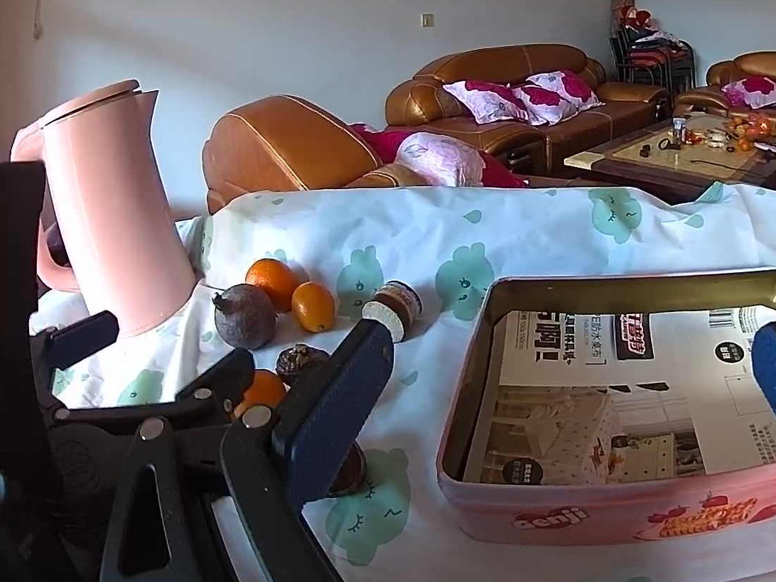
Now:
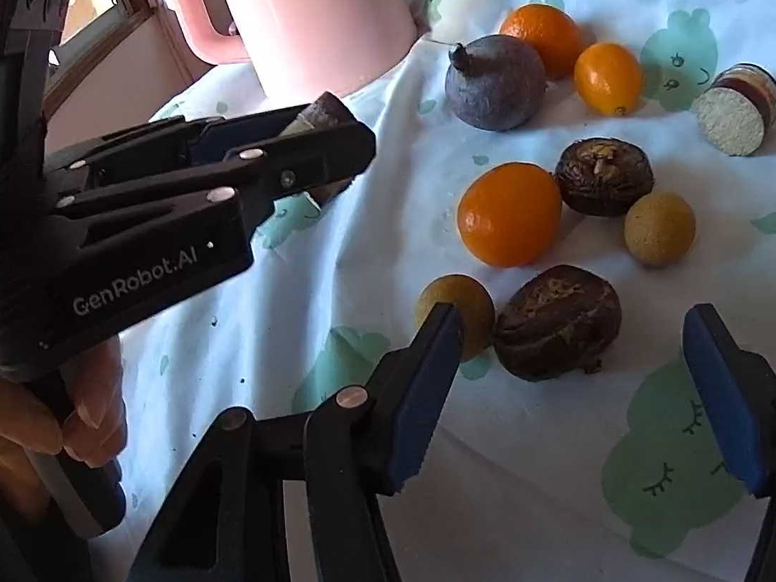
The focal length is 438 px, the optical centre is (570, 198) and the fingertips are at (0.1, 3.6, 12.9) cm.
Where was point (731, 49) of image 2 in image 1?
[390, 271]
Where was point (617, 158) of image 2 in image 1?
[309, 356]
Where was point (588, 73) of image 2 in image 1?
[298, 306]
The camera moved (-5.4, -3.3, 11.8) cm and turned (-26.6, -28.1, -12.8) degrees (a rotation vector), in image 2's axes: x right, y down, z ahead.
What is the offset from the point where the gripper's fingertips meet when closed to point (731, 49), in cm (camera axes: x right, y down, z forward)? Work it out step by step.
Same point in image 1: (390, 271)
Lens distortion: too large to triangulate
Estimated depth ≈ 21.6 cm
Right of the camera ≈ 8.7 cm
Down from the camera ≈ -8.1 cm
Offset = (right, down, depth) − fingertips = (8.7, -8.1, 21.6) − (0.1, 3.6, 12.9) = (8.6, -11.7, 8.7) cm
Would the fingertips close on that exact spot? no
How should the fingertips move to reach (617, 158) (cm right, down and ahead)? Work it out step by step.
Same point in image 1: (309, 356)
Lens distortion: too large to triangulate
Estimated depth ≈ 16.2 cm
Right of the camera = (x − centre x) × depth ÷ focal length = (617 − 570) × 16.2 ÷ 438 = 1.7 cm
Down from the camera = (y − centre y) × depth ÷ focal length = (158 − 198) × 16.2 ÷ 438 = -1.5 cm
Offset = (right, down, depth) − fingertips = (1.7, -1.5, 16.2) − (0.1, 3.6, 12.9) = (1.6, -5.1, 3.3) cm
Would the fingertips close on that exact spot? no
